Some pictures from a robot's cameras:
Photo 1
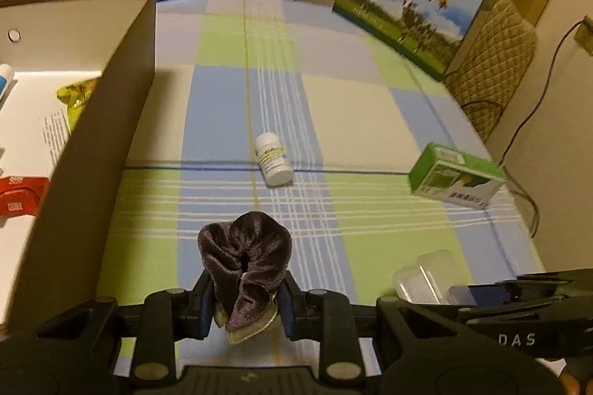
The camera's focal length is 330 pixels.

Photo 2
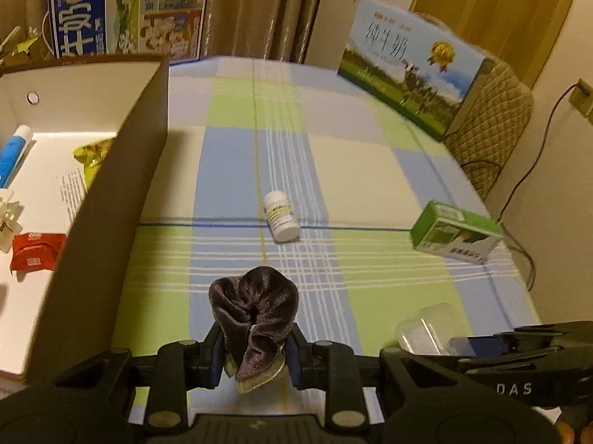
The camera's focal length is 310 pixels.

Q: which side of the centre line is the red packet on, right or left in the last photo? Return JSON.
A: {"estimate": "left"}
